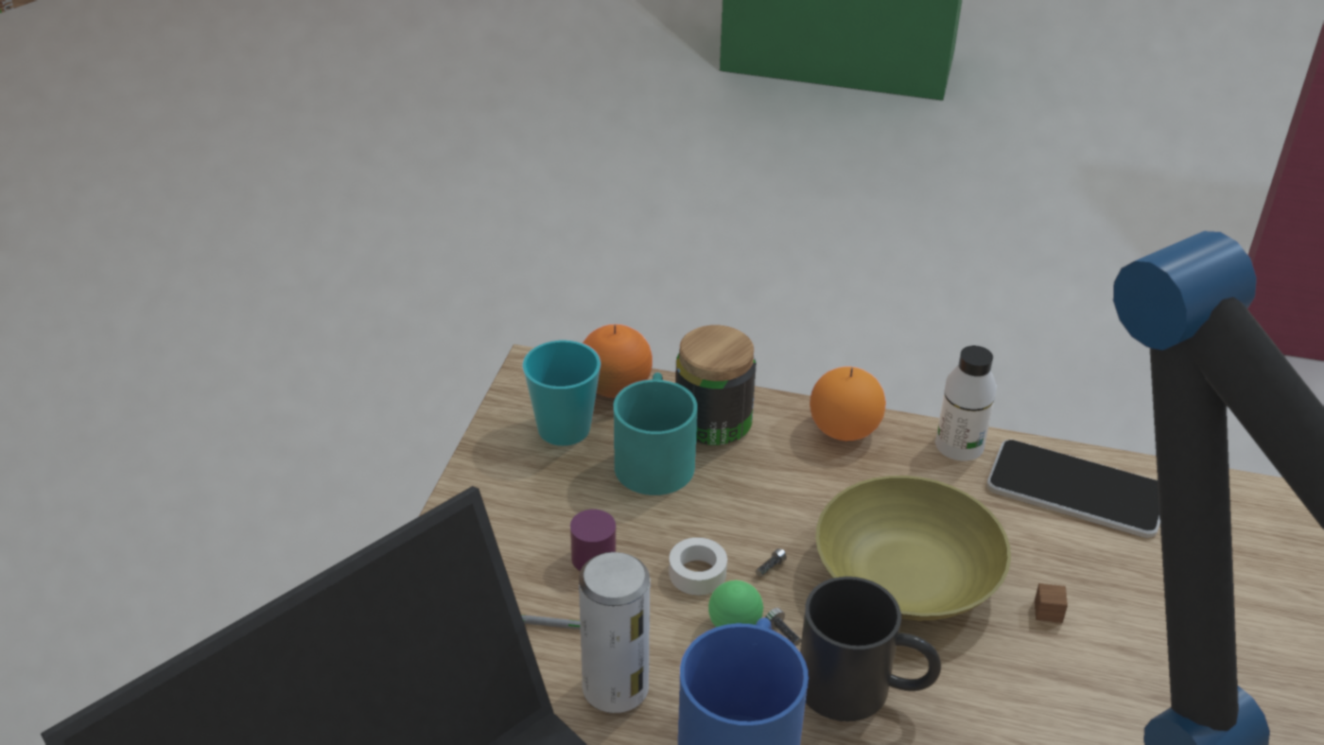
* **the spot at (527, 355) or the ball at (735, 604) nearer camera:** the ball at (735, 604)
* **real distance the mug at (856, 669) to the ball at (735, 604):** 0.4 feet
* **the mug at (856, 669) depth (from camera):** 3.6 feet
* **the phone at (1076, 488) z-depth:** 4.4 feet
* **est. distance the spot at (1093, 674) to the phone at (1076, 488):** 0.7 feet
